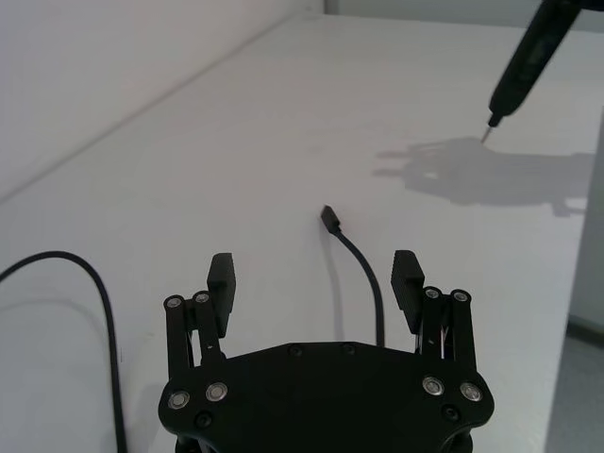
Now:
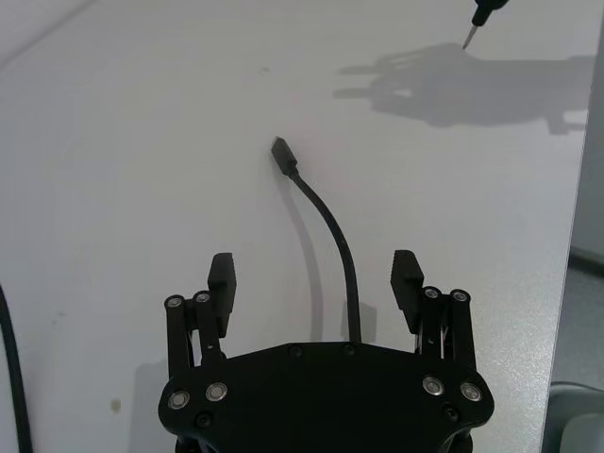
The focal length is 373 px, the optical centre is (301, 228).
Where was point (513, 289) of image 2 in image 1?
[518, 341]
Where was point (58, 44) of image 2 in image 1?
[150, 122]
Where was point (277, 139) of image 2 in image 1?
[325, 206]
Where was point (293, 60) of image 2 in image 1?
[338, 144]
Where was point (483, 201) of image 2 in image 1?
[495, 268]
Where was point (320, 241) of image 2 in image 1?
[358, 291]
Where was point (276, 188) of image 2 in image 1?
[324, 247]
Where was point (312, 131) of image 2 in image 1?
[354, 203]
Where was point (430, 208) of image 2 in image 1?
[450, 271]
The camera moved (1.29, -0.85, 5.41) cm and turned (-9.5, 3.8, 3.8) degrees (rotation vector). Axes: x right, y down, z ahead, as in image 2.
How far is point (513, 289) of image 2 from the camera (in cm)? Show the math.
Match in image 1: (518, 341)
Lens distortion: small
Corrected for the turn = (518, 341) rotated by (9.5, -3.8, -3.8) degrees = (484, 261)
Disparity in x = 484 - 513 = -29 px
Pixels from centre = 484 - 301 = 183 px
Depth = (focal length * move right - pixels from centre * move ahead) / disparity = (373 * 1.29 - 183 * 5.41) / (-29) = (481.17 - 990.03) / (-29) = -508.86 / (-29) = 17.5 cm
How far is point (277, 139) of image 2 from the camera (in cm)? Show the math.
Match in image 1: (325, 206)
Lens distortion: small
Corrected for the turn = (325, 206) rotated by (9.5, -3.8, -3.8) degrees = (297, 142)
Disparity in x = 297 - 277 = 20 px
Pixels from centre = 297 - 301 = -4 px
Depth = (focal length * move right - pixels from centre * move ahead) / disparity = (373 * 1.29 - (-4) * 5.41) / 20 = (481.17 - (-21.64)) / 20 = 502.81 / 20 = 25.1 cm
